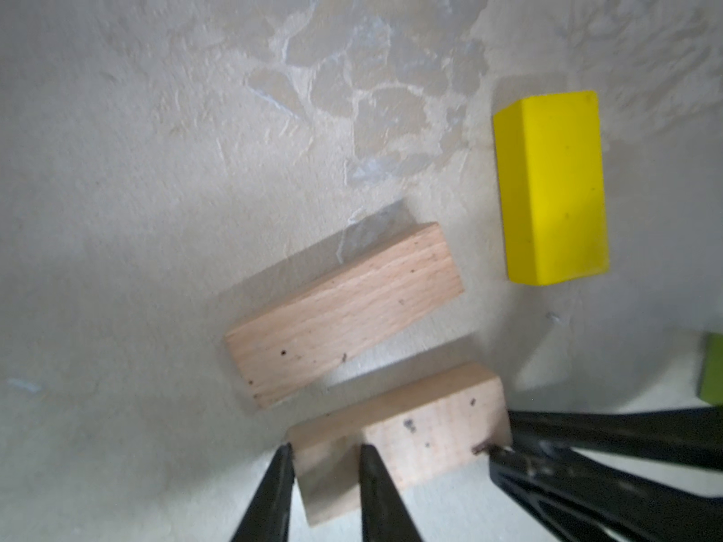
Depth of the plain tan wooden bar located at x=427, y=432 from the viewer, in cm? The camera is 10.6 cm from the plain tan wooden bar located at x=427, y=432.
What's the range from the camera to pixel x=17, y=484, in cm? The camera is 8.5 cm from pixel x=17, y=484.
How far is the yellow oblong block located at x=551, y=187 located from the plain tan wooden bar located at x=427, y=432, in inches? Looks like 3.5 in.
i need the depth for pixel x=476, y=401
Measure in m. Looks like 0.110 m.
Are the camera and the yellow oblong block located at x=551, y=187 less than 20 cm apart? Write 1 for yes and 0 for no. 1
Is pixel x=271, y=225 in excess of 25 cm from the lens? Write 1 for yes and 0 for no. 0
